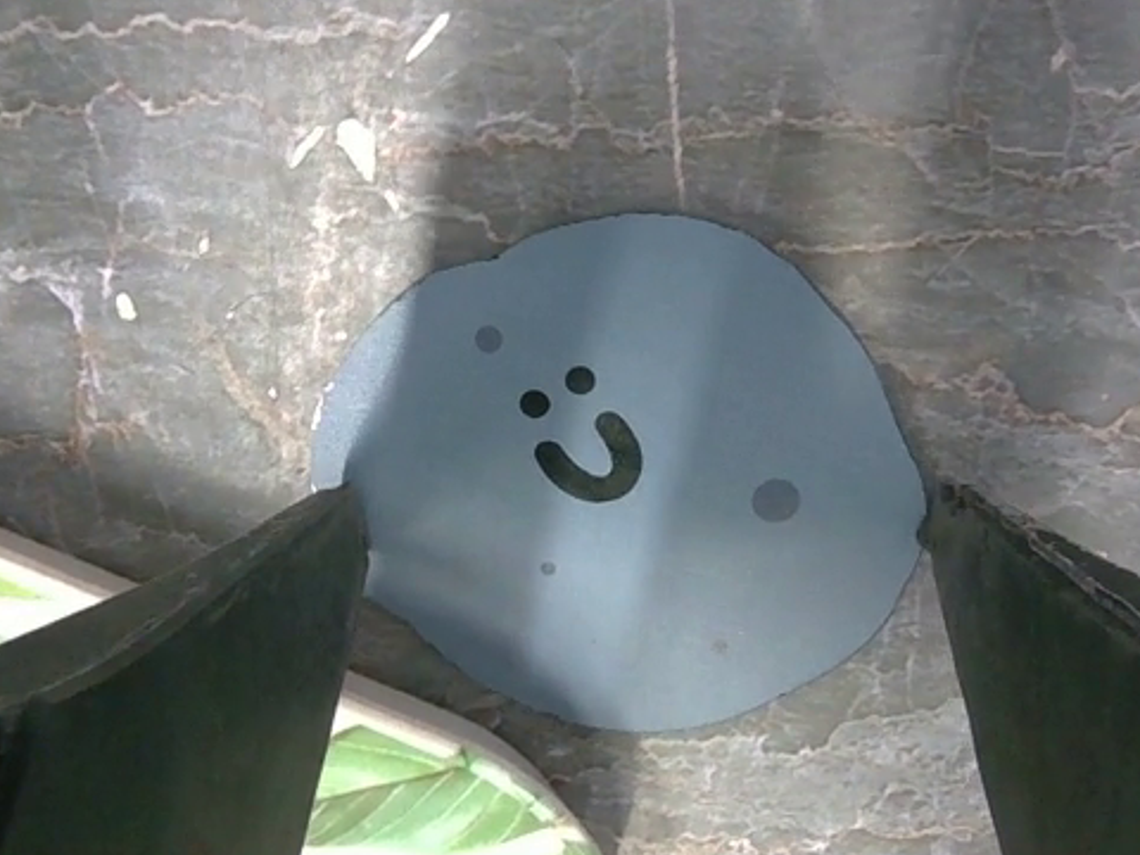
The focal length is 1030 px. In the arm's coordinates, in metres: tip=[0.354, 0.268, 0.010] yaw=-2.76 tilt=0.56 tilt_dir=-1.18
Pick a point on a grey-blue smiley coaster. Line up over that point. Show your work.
Grey-blue smiley coaster: pixel (609, 433)
Going straight down, the gripper lands at: (646, 495)
Gap right in the picture ≈ -0.005 m
Gap up in the picture ≈ 0.009 m
Picture right, in the arm's axes = (cos(yaw), sin(yaw)) = (cos(-2.76), sin(-2.76)) = (-0.928, -0.372)
Picture up, in the arm's axes = (-sin(yaw), cos(yaw)) = (0.372, -0.928)
Move = gap right · picture right + gap up · picture up = -0.005 · (-0.928, -0.372) + 0.009 · (0.372, -0.928) = (0.008, -0.006) m
Goal = tip + move = (0.354, 0.268) + (0.008, -0.006) = (0.362, 0.262) m
Length of the move = √(0.008² + (-0.006)²) = 0.010 m
Lined up to begin with (within 0.02 m)? 0.010 < 0.02, so yes
